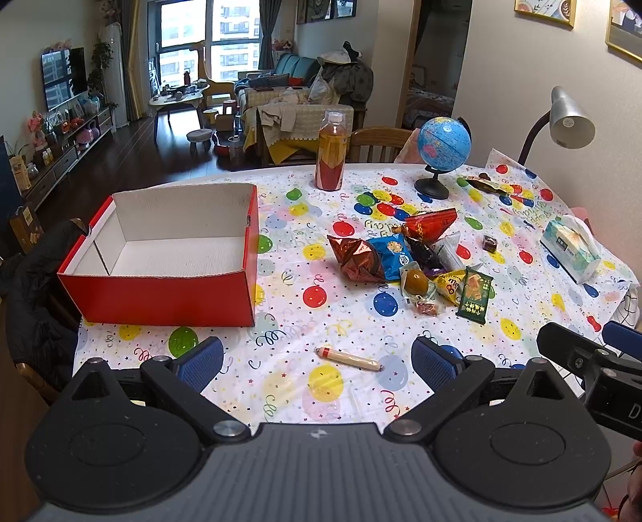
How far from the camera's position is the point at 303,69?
280.4 cm

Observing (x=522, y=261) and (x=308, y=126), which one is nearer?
(x=522, y=261)

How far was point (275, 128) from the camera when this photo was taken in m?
1.971

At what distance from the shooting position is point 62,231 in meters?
0.502

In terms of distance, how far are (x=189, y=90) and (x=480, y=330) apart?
156.11 inches

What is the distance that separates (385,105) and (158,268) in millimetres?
2300

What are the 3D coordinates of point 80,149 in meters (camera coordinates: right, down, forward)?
(-2.692, -1.350, 2.418)

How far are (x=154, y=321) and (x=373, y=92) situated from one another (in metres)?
2.324

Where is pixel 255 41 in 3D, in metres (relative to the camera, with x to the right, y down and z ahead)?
(-0.995, -3.634, 3.762)

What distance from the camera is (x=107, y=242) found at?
437 millimetres

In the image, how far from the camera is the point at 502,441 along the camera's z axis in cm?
4.7

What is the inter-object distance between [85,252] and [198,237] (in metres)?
0.218

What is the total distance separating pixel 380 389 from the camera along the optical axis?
13.61 inches

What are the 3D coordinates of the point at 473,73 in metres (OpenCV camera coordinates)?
(0.729, -0.910, 1.052)

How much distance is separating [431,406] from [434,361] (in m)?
0.047

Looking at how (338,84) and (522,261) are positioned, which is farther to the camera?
(338,84)

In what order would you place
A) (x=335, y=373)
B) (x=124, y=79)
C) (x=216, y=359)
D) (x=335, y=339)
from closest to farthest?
1. (x=216, y=359)
2. (x=335, y=373)
3. (x=335, y=339)
4. (x=124, y=79)

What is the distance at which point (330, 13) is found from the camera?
226.2cm

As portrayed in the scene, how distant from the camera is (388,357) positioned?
382mm

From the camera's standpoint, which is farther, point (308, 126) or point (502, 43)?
point (308, 126)

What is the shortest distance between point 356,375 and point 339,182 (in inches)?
18.47

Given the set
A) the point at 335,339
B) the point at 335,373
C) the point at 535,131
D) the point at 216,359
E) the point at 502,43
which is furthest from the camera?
the point at 502,43

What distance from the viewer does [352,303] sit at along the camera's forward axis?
1.469 feet
